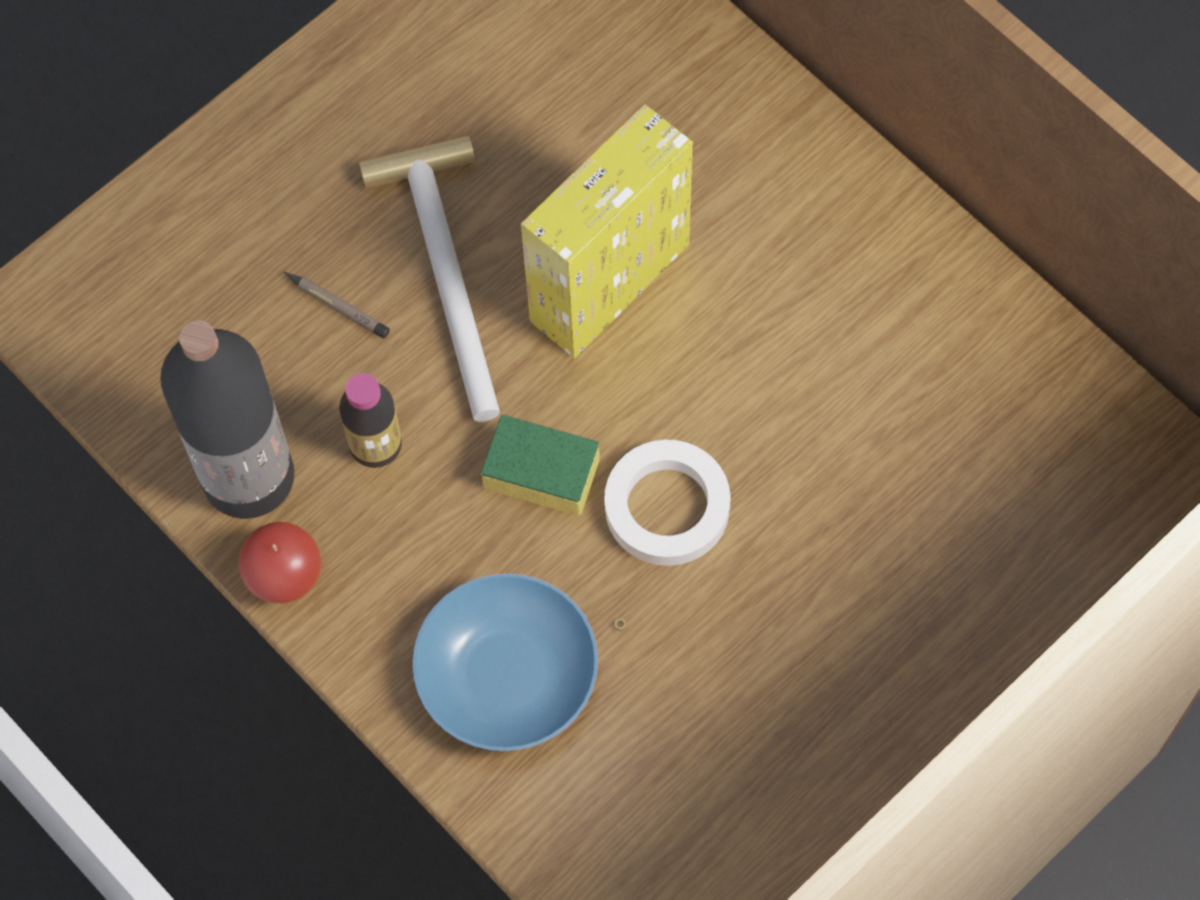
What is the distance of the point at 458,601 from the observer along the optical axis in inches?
97.08

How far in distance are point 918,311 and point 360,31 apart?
0.630 metres

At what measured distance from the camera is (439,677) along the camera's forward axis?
2453 millimetres

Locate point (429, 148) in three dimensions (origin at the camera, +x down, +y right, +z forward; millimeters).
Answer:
(-294, -166, 2646)

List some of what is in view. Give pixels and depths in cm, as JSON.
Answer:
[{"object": "bottle", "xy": [227, 421], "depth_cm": 232.0}]

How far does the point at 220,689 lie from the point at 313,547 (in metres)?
0.931

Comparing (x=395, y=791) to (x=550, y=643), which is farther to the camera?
(x=395, y=791)

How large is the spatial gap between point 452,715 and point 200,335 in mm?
427

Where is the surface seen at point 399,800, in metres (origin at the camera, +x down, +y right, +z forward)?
(0.425, -0.243, 3.290)

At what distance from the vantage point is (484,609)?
2.478 m

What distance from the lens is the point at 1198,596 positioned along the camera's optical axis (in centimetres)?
232.9

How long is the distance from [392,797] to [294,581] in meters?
0.898

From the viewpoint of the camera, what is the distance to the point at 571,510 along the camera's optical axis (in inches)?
99.08

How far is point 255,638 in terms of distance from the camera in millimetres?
3371

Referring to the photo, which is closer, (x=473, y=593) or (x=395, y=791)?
(x=473, y=593)

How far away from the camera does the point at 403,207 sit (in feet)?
8.697

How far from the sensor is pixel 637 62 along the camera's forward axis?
270.8 cm

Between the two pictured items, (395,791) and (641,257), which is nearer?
(641,257)
